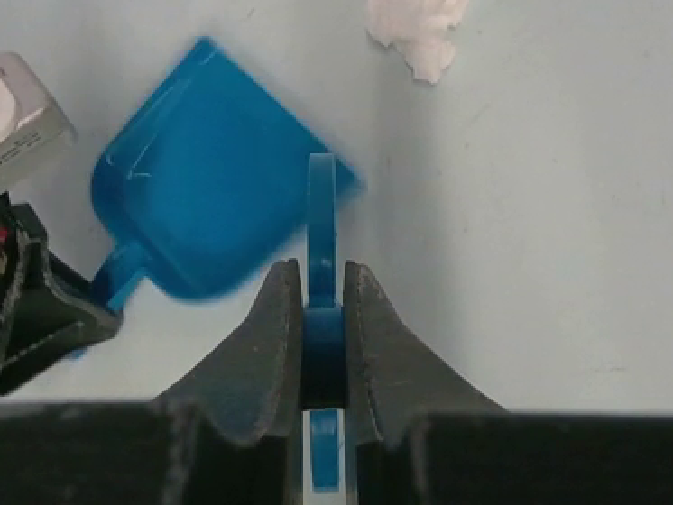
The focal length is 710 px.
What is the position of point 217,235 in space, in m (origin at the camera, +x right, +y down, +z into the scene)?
(-0.065, -0.010, 0.383)

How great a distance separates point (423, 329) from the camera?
0.346 metres

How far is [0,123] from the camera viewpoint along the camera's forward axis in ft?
0.798

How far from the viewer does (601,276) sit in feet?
1.066

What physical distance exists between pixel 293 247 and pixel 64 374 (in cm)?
15.2

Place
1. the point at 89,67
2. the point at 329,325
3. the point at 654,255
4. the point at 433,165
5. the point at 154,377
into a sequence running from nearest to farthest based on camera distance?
the point at 329,325, the point at 654,255, the point at 433,165, the point at 154,377, the point at 89,67

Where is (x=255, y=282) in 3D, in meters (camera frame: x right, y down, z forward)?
(-0.043, 0.015, 0.374)

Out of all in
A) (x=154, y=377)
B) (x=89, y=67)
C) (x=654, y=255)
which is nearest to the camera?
(x=654, y=255)

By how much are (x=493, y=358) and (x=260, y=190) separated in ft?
0.485

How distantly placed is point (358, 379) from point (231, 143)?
31.4cm

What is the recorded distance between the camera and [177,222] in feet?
1.280

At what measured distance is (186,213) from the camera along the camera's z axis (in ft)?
1.278

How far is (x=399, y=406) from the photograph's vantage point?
0.078m

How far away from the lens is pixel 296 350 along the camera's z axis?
0.324 feet

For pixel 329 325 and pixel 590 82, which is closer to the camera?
pixel 329 325

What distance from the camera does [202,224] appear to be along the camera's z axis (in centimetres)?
38.6

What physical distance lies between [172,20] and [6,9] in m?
0.130

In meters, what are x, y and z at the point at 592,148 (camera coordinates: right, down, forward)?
(0.122, -0.050, 0.333)

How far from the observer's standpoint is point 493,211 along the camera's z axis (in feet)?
1.127

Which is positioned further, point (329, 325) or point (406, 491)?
point (329, 325)

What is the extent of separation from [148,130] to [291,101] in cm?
8.7

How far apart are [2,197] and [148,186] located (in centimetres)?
13.3

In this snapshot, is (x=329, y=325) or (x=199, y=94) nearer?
(x=329, y=325)
